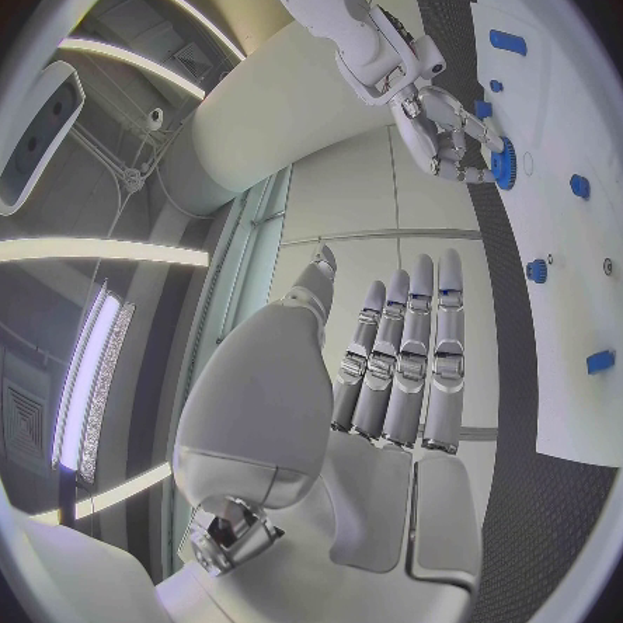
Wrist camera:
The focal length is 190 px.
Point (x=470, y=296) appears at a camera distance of 0.749m.
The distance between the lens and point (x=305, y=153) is 1.237m.
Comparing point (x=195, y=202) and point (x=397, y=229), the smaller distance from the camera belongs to point (x=397, y=229).
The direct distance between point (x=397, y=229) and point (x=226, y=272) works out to 1.649m.
